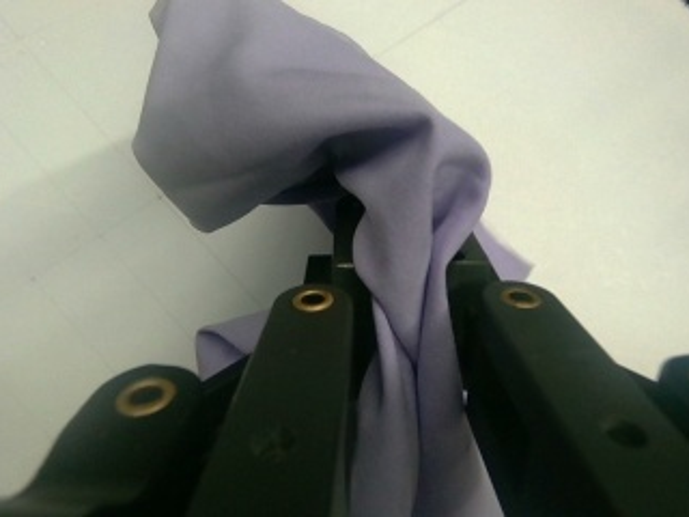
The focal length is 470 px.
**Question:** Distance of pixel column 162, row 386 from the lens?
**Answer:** 6.3 cm

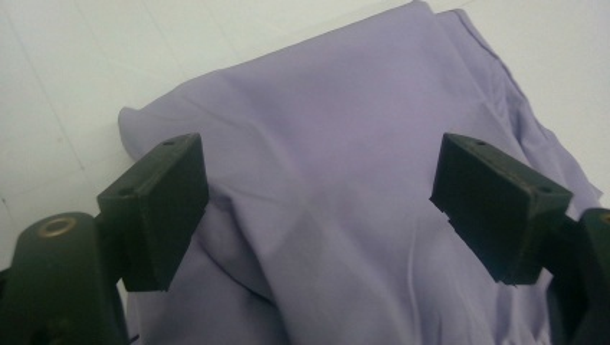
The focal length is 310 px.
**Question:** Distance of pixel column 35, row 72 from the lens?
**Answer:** 14.4 cm

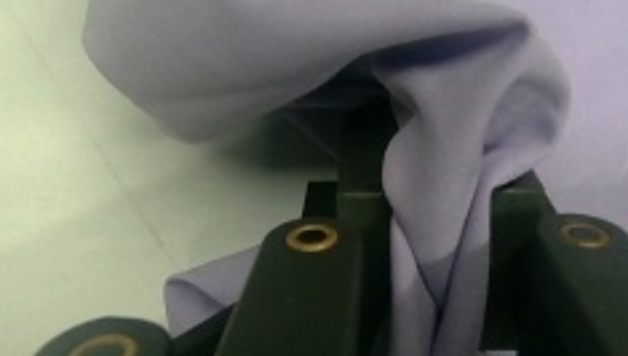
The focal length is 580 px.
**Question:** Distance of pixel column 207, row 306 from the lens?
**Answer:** 8.9 cm

